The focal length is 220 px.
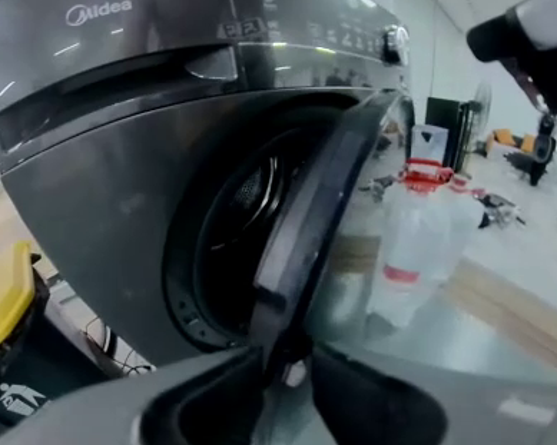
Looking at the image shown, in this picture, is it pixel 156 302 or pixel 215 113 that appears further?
pixel 156 302

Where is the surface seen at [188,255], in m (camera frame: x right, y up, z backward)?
(-0.094, -0.034, -0.213)

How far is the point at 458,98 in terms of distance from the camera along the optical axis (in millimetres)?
3262

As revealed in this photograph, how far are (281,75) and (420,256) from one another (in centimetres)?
57.3

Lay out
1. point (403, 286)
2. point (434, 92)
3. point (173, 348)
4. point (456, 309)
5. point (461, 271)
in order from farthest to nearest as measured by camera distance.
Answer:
point (434, 92) > point (461, 271) > point (456, 309) > point (403, 286) > point (173, 348)

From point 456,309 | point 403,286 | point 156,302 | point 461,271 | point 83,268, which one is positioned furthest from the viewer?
point 461,271

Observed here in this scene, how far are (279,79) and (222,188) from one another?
0.117m

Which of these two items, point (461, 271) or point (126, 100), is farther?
point (461, 271)

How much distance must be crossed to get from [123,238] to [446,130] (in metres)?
1.950

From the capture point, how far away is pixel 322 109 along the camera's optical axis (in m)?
0.233

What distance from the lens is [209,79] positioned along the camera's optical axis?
0.497 ft

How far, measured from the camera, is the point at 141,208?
0.162 meters

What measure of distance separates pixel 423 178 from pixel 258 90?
1.718 feet

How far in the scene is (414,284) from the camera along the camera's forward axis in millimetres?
583

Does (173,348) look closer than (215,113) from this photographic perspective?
No

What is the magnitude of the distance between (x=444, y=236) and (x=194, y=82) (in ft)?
2.191

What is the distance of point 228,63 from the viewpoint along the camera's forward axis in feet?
0.502

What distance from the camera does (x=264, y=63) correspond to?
6.62 inches

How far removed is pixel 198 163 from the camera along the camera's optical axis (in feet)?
0.581

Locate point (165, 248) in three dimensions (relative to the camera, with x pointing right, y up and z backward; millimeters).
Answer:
(-108, -23, -190)

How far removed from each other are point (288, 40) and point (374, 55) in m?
0.157

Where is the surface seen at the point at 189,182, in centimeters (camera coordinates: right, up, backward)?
(-7.7, 3.6, -18.0)

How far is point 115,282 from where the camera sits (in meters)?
0.170
